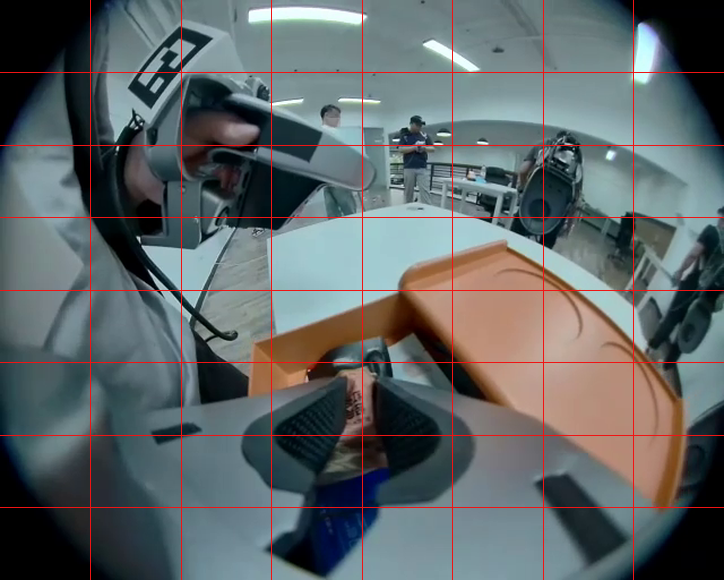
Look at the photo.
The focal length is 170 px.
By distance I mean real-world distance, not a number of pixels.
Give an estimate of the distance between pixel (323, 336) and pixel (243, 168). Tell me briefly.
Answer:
Close to 14.1 cm.
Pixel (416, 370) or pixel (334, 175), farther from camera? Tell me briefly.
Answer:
Probably pixel (416, 370).
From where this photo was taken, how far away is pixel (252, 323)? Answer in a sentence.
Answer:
I'd estimate 126.1 cm.
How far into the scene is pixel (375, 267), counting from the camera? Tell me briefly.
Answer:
Roughly 27.1 cm.
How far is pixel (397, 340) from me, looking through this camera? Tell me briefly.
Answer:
Approximately 15.2 cm.
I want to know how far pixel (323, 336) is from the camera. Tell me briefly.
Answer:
Looks like 12.5 cm.
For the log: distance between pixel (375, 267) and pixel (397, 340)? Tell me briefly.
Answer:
Straight line: 14.6 cm.
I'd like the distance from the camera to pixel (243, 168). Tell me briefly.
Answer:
9.5 cm, roughly.
